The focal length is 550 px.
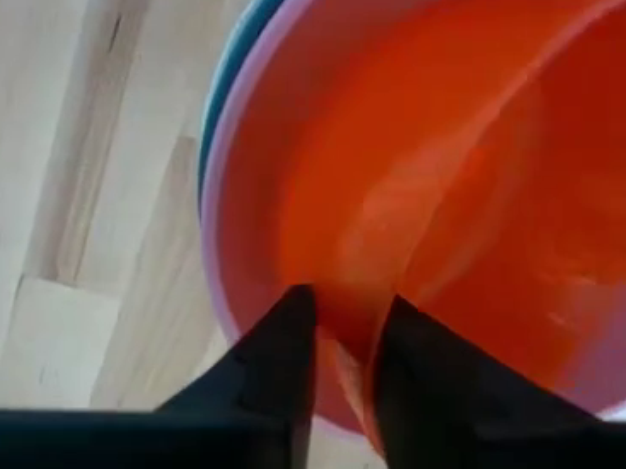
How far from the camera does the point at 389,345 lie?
3.35 inches

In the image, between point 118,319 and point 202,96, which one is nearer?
point 202,96

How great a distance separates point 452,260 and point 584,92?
0.056m

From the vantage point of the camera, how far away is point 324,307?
103 millimetres

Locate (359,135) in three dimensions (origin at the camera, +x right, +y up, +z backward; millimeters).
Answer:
(8, 18, -102)

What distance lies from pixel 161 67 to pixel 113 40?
0.062ft

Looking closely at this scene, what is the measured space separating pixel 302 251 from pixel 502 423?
0.185 feet

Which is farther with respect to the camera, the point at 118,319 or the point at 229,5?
the point at 118,319

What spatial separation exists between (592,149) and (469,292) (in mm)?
51

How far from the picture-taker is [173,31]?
0.193 meters

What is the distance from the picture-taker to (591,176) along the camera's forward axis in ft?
0.511

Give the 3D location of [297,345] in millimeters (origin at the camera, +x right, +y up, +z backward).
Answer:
(-2, -15, -78)

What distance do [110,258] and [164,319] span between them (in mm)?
39

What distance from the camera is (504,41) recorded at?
9.6cm

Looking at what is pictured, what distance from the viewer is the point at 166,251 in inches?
9.17

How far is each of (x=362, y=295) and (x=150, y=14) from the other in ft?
0.471

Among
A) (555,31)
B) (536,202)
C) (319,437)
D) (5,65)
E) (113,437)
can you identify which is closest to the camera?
(113,437)

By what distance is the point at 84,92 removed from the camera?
0.197 m

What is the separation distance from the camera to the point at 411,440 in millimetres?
78

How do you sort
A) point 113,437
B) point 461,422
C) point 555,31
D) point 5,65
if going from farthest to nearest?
point 5,65 → point 555,31 → point 461,422 → point 113,437

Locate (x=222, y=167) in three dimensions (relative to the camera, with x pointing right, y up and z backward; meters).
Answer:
(-0.018, 0.013, -0.109)

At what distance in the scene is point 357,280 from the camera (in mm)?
98

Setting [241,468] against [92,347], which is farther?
[92,347]
